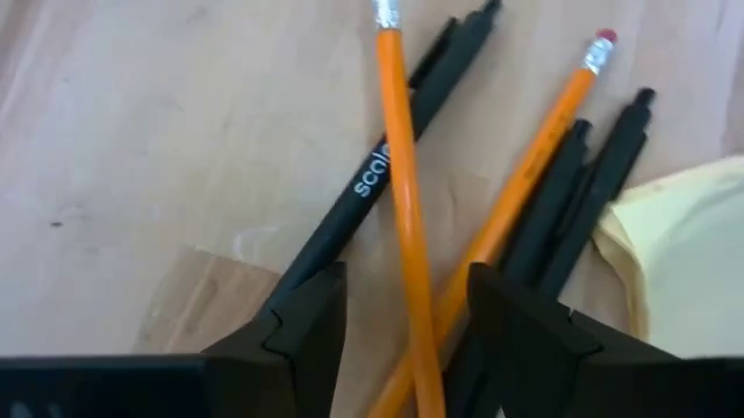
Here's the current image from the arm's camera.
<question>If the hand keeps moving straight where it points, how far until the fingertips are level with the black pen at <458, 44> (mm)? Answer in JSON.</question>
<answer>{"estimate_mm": 31}</answer>
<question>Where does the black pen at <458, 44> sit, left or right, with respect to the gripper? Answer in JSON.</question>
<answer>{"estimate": "right"}</answer>
